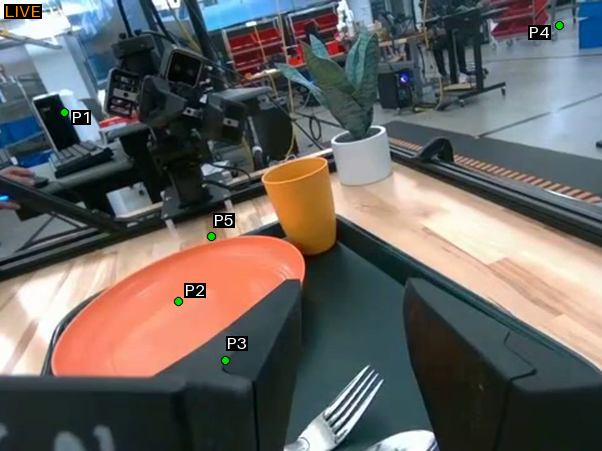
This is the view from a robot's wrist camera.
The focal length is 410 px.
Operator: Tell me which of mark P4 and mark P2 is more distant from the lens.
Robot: Mark P4.
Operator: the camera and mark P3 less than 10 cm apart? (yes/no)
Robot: Yes.
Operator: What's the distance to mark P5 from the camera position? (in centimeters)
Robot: 66.4 cm.
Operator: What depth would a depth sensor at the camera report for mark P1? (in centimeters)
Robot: 190.1 cm.
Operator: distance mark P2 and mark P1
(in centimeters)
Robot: 182.8 cm.
